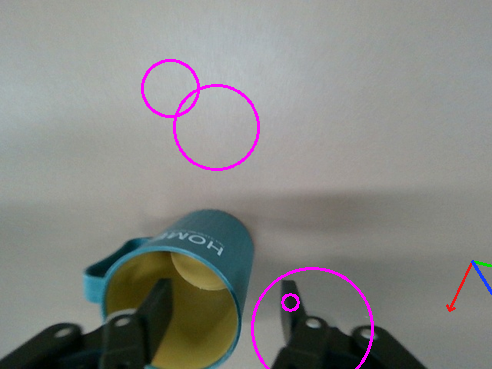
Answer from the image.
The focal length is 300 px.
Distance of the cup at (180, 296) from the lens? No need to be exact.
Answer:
around 23 cm
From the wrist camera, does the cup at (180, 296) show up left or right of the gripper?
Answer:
left
